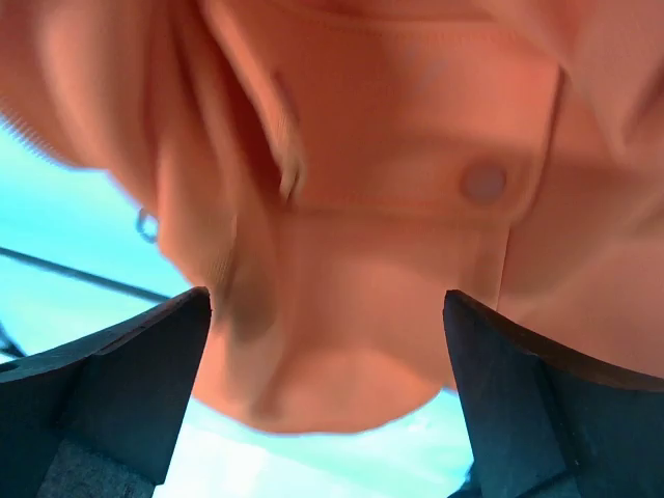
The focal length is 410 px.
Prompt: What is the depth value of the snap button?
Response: About 168mm

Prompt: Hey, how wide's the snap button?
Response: About 16mm

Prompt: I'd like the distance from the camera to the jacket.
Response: About 197mm

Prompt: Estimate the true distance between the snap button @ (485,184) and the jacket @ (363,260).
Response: About 65mm

